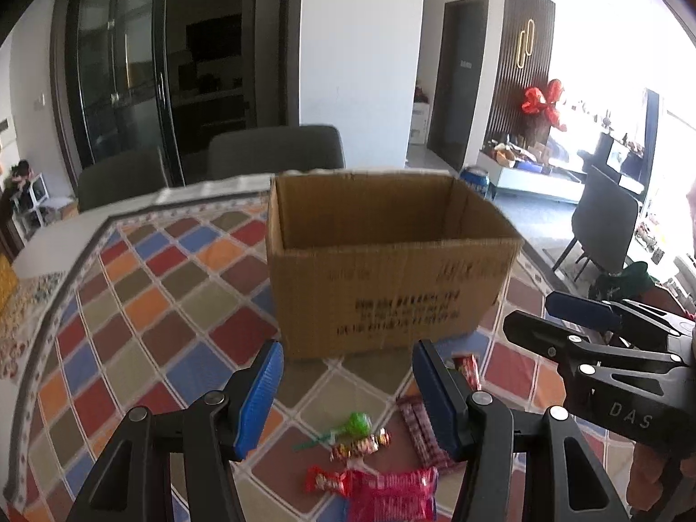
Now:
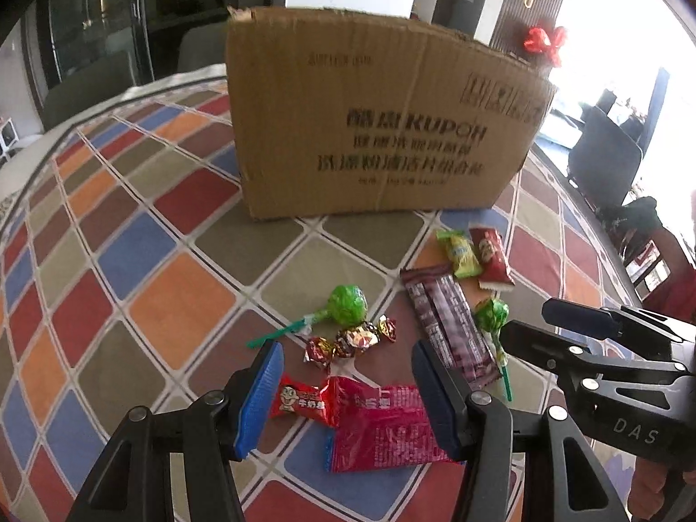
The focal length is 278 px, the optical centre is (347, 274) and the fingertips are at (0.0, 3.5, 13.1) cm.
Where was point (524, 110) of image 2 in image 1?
[492, 269]
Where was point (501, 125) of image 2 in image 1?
[472, 284]
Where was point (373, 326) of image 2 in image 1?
[375, 437]
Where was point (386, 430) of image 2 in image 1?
[381, 500]
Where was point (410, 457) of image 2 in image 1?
[397, 516]
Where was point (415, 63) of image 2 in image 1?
[400, 268]
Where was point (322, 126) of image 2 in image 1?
[339, 312]
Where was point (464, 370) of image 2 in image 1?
[438, 462]
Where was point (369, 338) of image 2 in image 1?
[372, 446]
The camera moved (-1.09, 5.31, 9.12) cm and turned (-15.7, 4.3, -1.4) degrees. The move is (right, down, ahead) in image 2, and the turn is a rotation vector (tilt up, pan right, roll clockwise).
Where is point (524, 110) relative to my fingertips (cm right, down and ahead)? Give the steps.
Match in image 1: (492, 269)
Lens distortion: too large to triangulate
Depth by eye ~ 14.5 cm
Right of the camera ~ 12.9 cm
Down from the camera ~ -11.9 cm
Offset = (right, down, depth) - fingertips = (12.9, -11.9, 14.5) - (0.0, 3.5, 13.1) = (12.9, -15.4, 1.4) cm
Would the fingertips close on that exact spot? no
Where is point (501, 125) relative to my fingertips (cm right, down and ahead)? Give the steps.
Match in image 1: (472, 284)
Lens distortion: too large to triangulate
Depth by eye ~ 15.7 cm
Right of the camera ~ 11.2 cm
Down from the camera ~ -10.8 cm
Offset = (right, down, depth) - fingertips = (11.2, -10.8, 15.7) - (0.0, 3.5, 13.1) = (11.2, -14.3, 2.6) cm
Would the fingertips close on that exact spot? no
